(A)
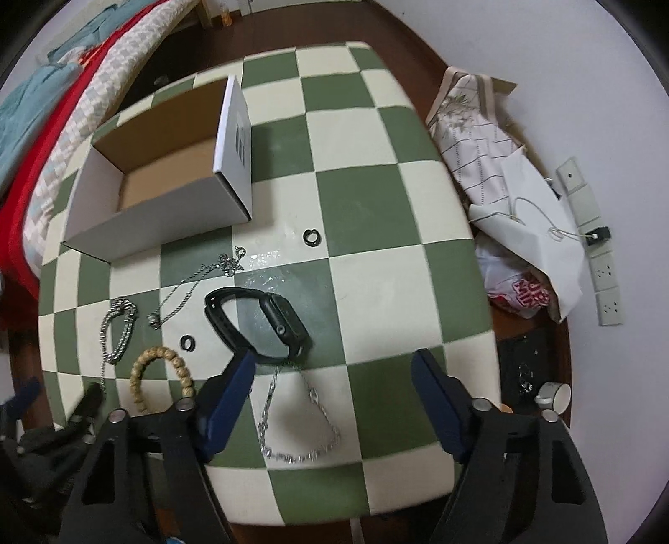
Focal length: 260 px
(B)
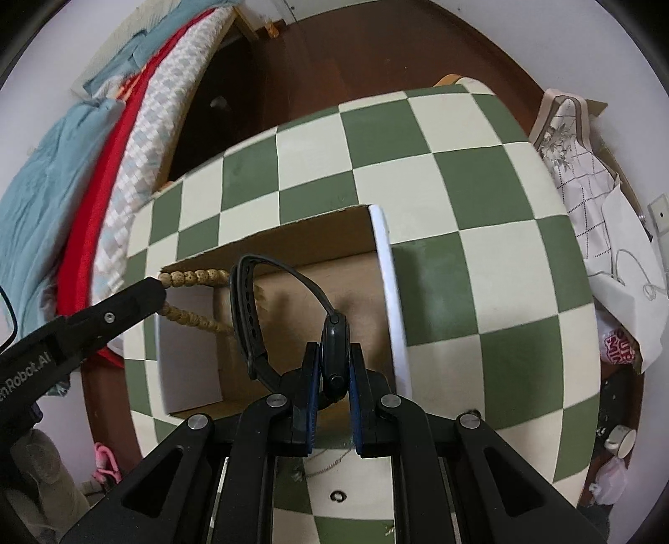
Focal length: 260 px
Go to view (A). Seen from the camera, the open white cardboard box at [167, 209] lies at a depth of 15.0 cm.
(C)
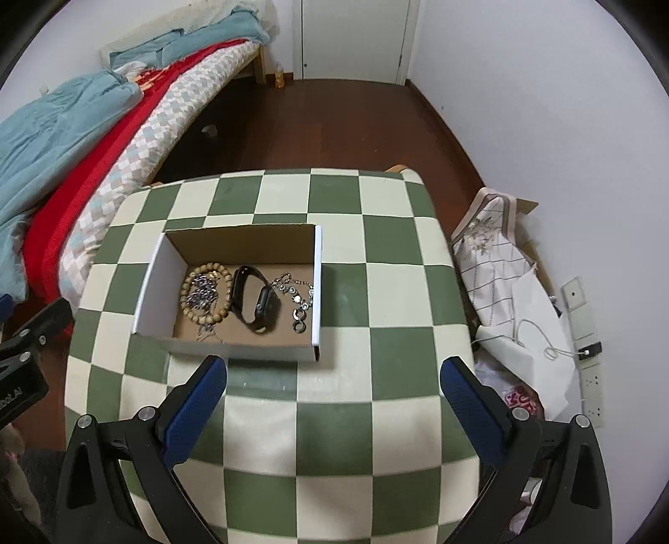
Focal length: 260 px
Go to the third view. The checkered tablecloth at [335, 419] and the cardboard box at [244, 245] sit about 20.6 cm from each other.
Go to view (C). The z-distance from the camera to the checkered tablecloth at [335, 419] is 23.1 cm.
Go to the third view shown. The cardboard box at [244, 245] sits 27.2 cm from the camera.
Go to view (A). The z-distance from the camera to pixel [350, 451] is 16.6 cm.
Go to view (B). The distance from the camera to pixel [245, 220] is 24.7 cm.
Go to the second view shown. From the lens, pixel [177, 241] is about 27.9 cm away.
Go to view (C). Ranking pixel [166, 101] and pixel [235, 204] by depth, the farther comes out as pixel [166, 101].
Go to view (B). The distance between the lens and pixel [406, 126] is 21.2 cm.
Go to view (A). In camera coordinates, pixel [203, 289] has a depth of 19.1 cm.
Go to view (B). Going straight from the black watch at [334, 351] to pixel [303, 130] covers 24.7 cm.
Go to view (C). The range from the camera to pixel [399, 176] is 38.9 cm.
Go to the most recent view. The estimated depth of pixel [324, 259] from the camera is 31.4 cm.
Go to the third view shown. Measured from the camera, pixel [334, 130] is 121.6 cm away.
